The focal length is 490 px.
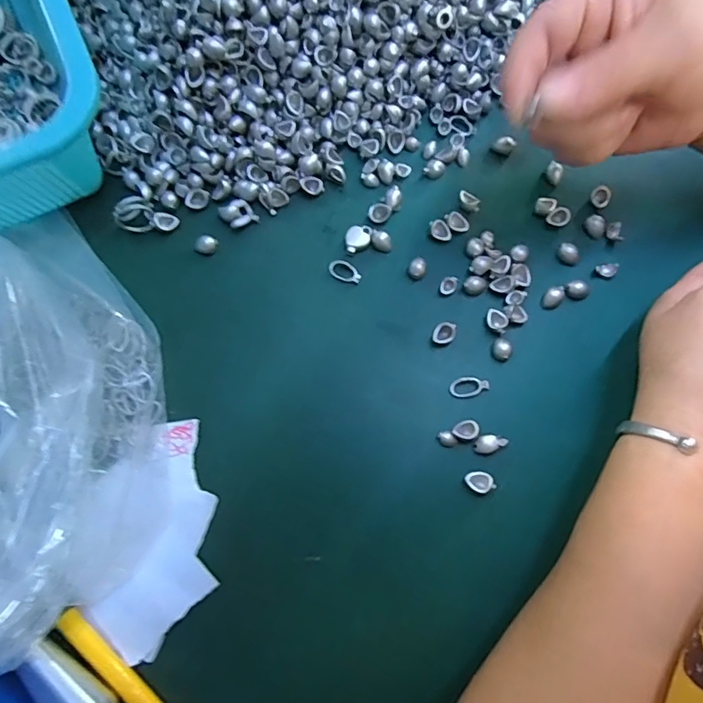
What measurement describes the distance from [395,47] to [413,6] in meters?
0.023

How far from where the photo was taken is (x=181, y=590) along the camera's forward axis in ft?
0.738

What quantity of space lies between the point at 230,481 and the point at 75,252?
151 millimetres

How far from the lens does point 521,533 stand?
0.732 ft

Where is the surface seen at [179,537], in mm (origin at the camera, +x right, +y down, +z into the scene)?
(-82, 88, 231)

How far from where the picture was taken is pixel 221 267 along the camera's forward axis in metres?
0.267

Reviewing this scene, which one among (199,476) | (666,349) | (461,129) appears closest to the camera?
(666,349)

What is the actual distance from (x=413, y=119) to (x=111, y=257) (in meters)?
0.191

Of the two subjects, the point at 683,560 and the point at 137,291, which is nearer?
the point at 683,560

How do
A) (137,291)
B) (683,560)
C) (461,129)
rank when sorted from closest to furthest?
(683,560) < (137,291) < (461,129)

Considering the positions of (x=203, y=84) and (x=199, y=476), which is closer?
(x=199, y=476)

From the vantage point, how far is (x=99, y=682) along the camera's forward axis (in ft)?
0.684

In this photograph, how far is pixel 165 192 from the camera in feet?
0.900

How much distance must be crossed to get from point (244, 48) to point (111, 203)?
11.4 cm

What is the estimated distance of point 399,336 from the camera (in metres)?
0.262

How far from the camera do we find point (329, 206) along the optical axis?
27.9 cm

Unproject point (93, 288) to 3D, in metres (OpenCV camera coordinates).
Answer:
(-0.138, -0.034, 0.260)

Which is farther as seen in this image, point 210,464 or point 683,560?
point 210,464

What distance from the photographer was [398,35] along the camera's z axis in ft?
0.894

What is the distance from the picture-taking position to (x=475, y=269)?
26.5cm

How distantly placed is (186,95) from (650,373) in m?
0.274

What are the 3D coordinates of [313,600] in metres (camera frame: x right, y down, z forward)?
(-0.018, 0.117, 0.230)

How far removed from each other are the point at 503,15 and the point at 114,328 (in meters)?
0.285
